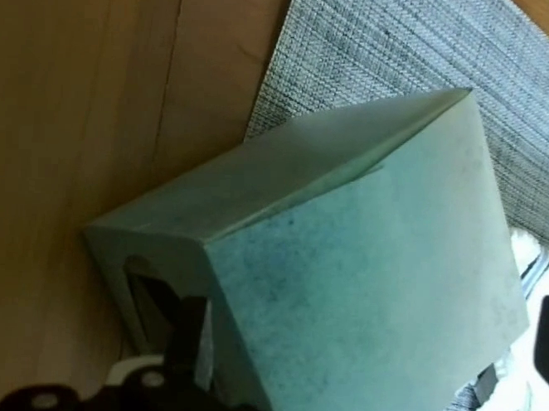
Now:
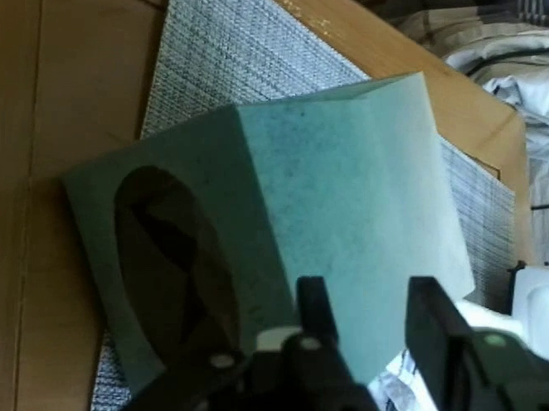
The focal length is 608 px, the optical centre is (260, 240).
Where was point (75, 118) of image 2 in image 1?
[213, 31]
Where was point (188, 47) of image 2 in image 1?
out of view
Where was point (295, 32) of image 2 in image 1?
out of view
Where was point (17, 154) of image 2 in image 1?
[158, 61]
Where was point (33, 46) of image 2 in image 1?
out of view
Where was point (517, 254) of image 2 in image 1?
out of view
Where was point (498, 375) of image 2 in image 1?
on the gripper
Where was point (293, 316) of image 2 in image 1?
moved
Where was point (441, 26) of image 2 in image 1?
out of view
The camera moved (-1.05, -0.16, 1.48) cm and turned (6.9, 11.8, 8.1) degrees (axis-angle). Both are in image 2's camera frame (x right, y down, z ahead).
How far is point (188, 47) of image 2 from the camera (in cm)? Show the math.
Same point in image 1: out of view, so can't triangulate
Depth ~ 32.9 cm
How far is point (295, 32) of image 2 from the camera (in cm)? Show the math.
Same point in image 1: out of view, so can't triangulate
Depth ~ 39.7 cm
